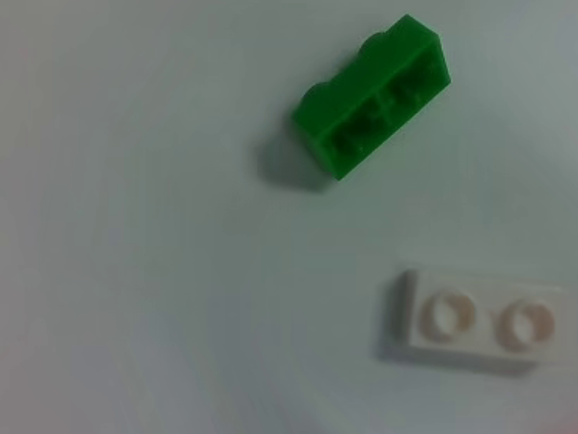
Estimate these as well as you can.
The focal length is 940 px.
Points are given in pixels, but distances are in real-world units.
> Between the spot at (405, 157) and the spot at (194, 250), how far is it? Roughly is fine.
5 centimeters
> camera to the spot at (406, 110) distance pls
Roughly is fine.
19 centimeters
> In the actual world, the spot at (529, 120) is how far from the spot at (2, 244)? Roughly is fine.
11 centimeters
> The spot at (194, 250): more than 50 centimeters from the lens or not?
no
